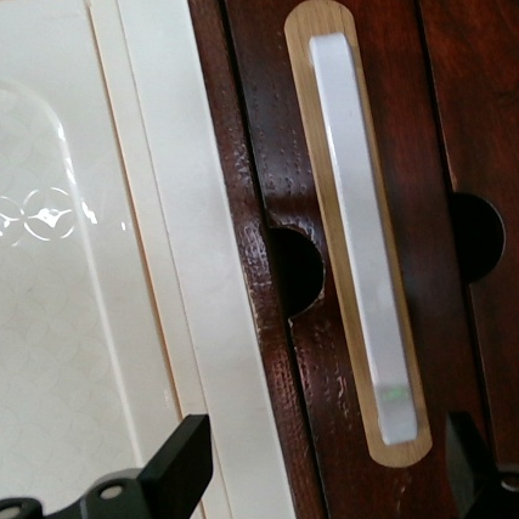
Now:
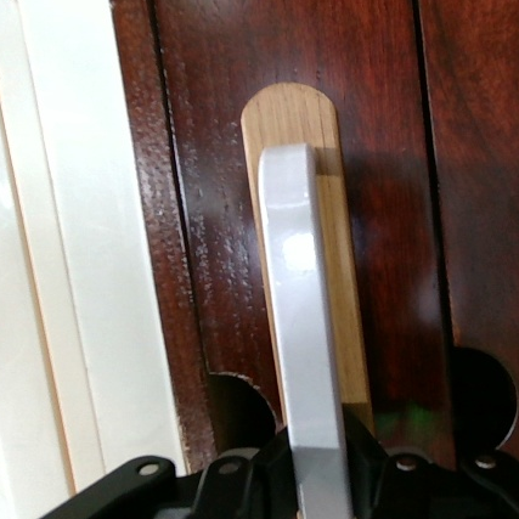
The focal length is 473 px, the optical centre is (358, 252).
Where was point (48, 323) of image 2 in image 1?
[136, 198]
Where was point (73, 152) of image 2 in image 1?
[154, 61]
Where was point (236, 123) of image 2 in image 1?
[280, 32]
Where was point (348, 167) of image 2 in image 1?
[365, 61]
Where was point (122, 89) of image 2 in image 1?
[191, 11]
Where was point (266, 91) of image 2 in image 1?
[302, 6]
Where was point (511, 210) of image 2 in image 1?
[487, 87]
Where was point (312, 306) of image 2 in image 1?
[353, 141]
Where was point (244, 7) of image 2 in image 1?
out of view
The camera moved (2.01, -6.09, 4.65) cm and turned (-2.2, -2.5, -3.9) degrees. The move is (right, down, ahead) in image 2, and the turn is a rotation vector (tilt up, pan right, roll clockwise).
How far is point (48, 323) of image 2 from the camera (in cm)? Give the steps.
Match in image 1: (136, 198)
Lens distortion: small
With the camera's turn undone = (136, 198) rotated by (2.2, 2.5, 3.9) degrees = (164, 167)
Shift in y = 167 - 323 = -156 px
Pixels from centre = 167 - 252 = -85 px
Depth = (focal length * move down - pixels from centre * move ahead) / shift = (473 * (-6.09) - (-85) * 4.65) / (-156) = (-2880.57 - (-395.25)) / (-156) = -2485.32 / (-156) = 15.9 cm
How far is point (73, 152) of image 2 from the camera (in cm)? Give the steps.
Match in image 1: (154, 61)
Lens distortion: small
With the camera's turn undone = (154, 61) rotated by (2.2, 2.5, 3.9) degrees = (189, 30)
Shift in y = 30 - 152 = -122 px
Pixels from centre = 30 - 252 = -222 px
Depth = (focal length * move down - pixels from centre * move ahead) / shift = (473 * (-6.09) - (-222) * 4.65) / (-122) = (-2880.57 - (-1032.3)) / (-122) = -1848.27 / (-122) = 15.1 cm
